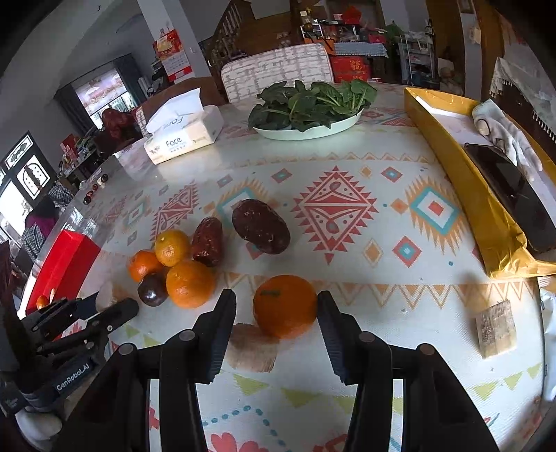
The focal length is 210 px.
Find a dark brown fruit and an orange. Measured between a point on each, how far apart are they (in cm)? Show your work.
Dark brown fruit: pixel (257, 223), depth ≈ 14.4 cm
Orange: pixel (284, 301), depth ≈ 10.9 cm
Difference across the image ≈ 4.7 cm
Depth difference = 14.4 - 10.9 = 3.5 cm
Distance = sqrt(difference across the image^2 + depth difference^2) = sqrt(4.7^2 + 3.5^2) = 5.9 cm
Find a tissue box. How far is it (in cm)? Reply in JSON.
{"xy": [186, 134], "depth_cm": 30.5}
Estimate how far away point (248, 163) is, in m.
0.25
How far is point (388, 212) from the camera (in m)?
0.15
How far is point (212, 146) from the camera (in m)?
0.32
